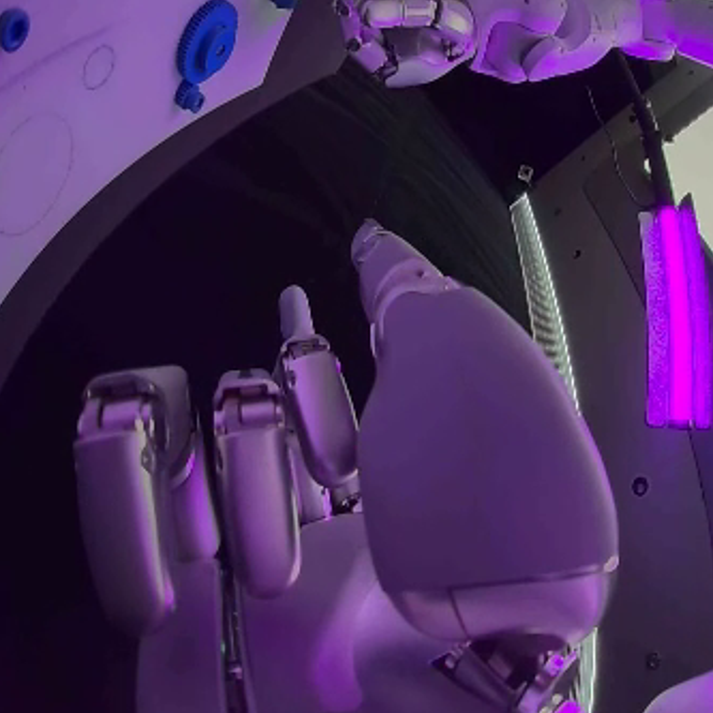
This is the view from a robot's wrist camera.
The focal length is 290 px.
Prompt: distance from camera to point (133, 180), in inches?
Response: 8.7 in

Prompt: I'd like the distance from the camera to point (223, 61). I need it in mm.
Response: 182 mm

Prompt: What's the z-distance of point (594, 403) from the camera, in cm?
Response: 117.1 cm

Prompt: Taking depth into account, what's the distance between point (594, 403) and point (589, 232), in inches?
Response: 43.4 in

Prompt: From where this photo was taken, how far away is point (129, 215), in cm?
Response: 24.3 cm

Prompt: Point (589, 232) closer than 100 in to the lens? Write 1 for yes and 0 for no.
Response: 1

